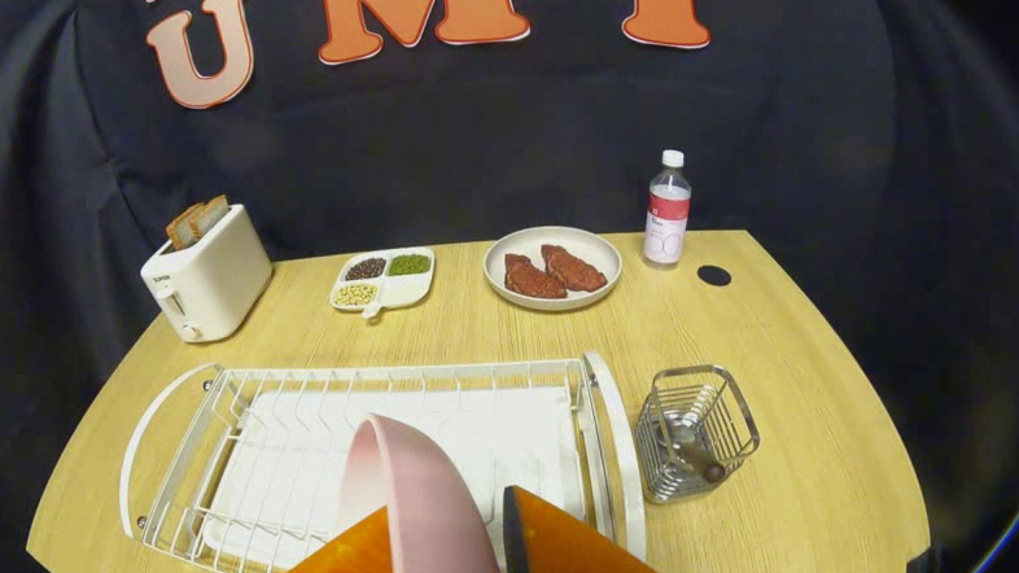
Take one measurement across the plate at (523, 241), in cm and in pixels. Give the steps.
Actual size ≈ 19.3 cm
Opposite edges: (484, 268), (621, 268)
Size in pixels = 621 − 484 = 137 px
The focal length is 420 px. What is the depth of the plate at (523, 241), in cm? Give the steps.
Depth = focal length × actual size / size in pixels = 420 × 19.3 / 137 = 59.2 cm
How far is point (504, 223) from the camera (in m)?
0.738
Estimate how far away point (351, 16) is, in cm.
48.2
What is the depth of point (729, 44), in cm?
43.5
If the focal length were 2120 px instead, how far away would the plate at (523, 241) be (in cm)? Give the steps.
Depth = focal length × actual size / size in pixels = 2120 × 19.3 / 137 = 298.7 cm
